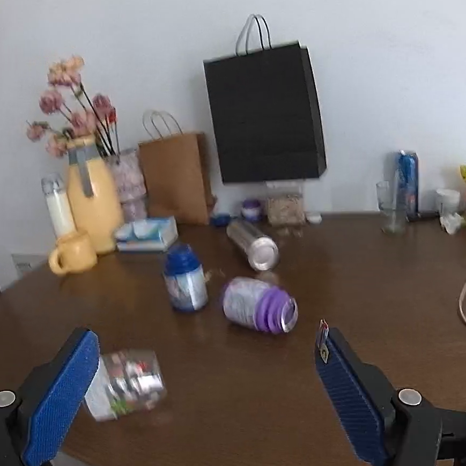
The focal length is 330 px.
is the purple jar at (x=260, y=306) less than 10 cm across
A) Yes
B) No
A) Yes
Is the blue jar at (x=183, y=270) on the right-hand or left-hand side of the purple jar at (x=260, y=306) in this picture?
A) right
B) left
B) left
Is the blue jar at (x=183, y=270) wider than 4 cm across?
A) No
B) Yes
B) Yes
